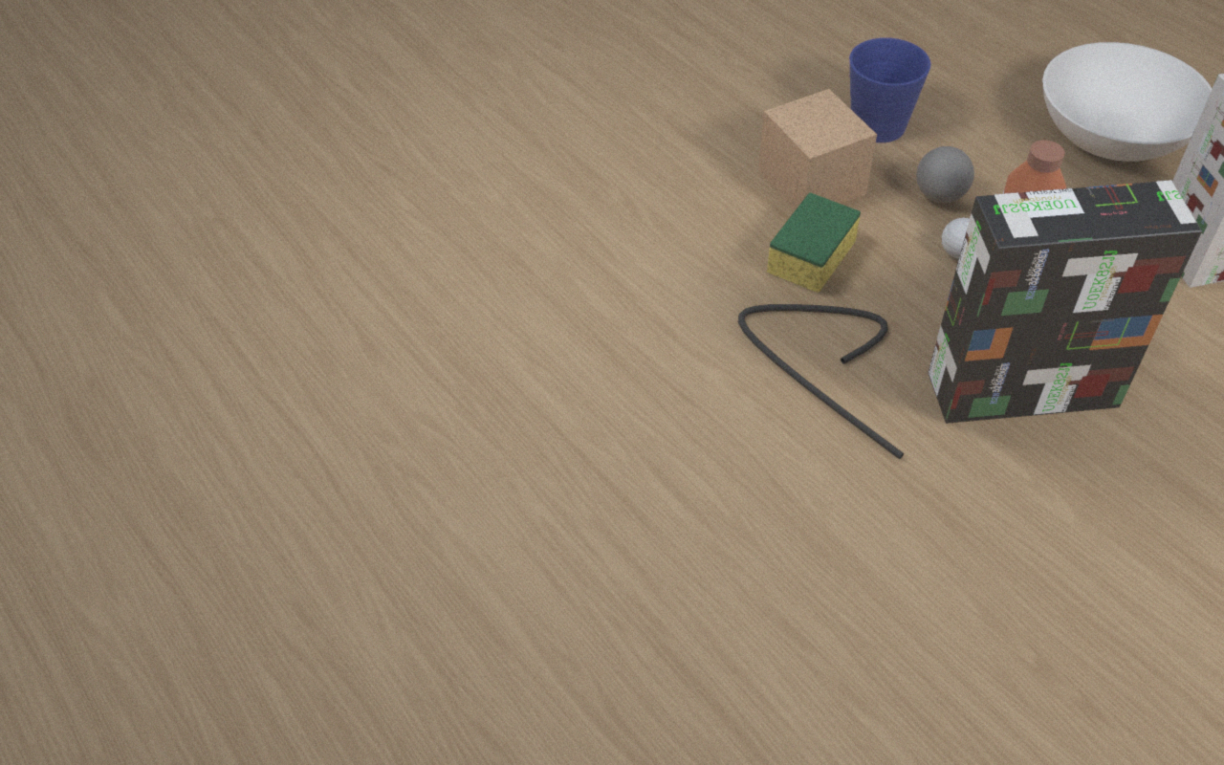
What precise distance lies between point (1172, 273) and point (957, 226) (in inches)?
10.16

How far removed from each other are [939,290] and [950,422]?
164 mm

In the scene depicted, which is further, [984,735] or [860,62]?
[860,62]

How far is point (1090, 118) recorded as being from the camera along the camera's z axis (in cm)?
134.2

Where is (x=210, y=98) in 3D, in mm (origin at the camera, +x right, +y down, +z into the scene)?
(-455, -322, 1399)

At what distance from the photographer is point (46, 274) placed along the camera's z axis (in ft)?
3.994

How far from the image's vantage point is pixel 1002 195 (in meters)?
0.954

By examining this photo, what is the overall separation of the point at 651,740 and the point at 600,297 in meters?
0.449

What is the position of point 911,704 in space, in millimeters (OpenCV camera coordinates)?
(221, 237, 908)

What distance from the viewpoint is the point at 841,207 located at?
1.203 m

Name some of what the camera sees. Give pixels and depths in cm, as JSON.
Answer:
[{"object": "sponge", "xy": [813, 242], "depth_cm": 117.1}, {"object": "bowl", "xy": [1124, 99], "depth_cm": 135.2}]

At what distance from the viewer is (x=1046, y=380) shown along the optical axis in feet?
3.426

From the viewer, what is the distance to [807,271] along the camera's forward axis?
1.168 metres

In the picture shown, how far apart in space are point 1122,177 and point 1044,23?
280mm

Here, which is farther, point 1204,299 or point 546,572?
point 1204,299

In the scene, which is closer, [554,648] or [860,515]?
[554,648]

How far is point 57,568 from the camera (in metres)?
0.997

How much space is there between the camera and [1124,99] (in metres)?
1.352
